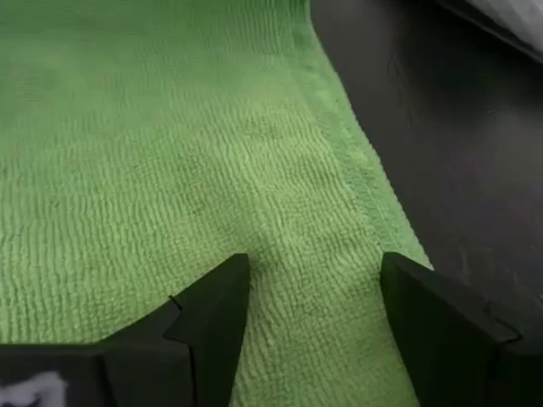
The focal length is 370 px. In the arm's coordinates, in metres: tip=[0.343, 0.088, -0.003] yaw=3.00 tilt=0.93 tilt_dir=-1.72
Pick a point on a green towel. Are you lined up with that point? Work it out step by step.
Green towel: at (143, 146)
Where the gripper would land if lowered vertically: (314, 269)
Gap right in the image ≈ -0.057 m
Gap up in the image ≈ 0.041 m
Image right, in the arm's axes = (cos(yaw), sin(yaw)) = (cos(3.00), sin(3.00)) = (-0.990, 0.141)
Image up, in the arm's axes = (-sin(yaw), cos(yaw)) = (-0.141, -0.990)
Move = gap right × image right + gap up × image up = -0.057 × (-0.990, 0.141) + 0.041 × (-0.141, -0.990) = (0.051, -0.049) m
Goal = tip + move = (0.343, 0.088) + (0.051, -0.049) = (0.394, 0.039) m
Distance to move = √(0.051² + (-0.049)²) = 0.071 m
Lined up (within 0.02 m)? 0.071 ≥ 0.02, so no
